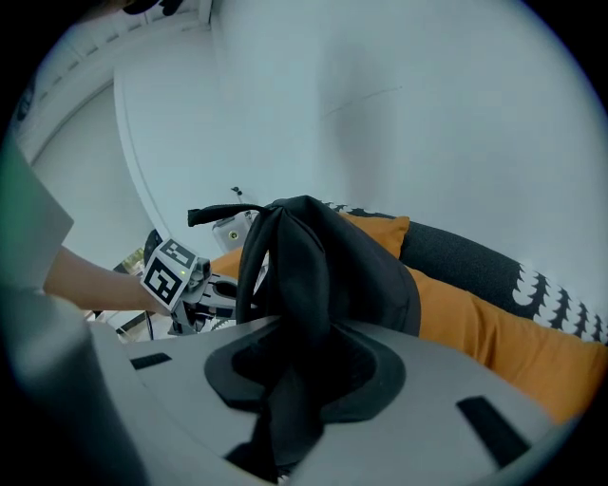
distance camera to the surface at <407, 202>	12 in
the surface at <220, 168> distance from lens	47 in
est. distance the surface at <220, 168> to the surface at <294, 116>	42 in
depth at the surface at <294, 116>	19 in
which nearer the surface at <320, 151> vs the surface at <201, 261>	the surface at <201, 261>
